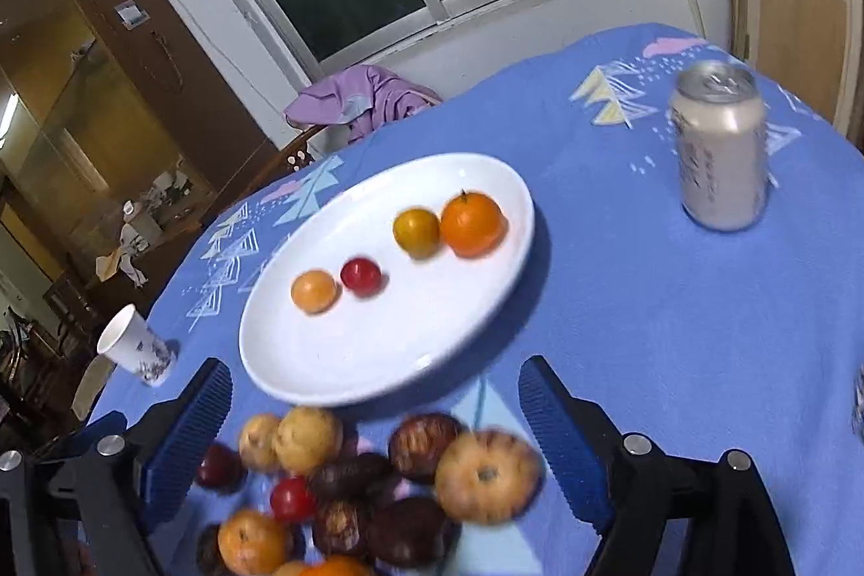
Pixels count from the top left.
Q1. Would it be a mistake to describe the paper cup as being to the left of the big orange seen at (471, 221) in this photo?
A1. no

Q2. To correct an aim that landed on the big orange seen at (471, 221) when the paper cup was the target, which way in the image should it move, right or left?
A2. left

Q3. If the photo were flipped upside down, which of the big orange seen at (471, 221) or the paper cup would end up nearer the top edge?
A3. the paper cup

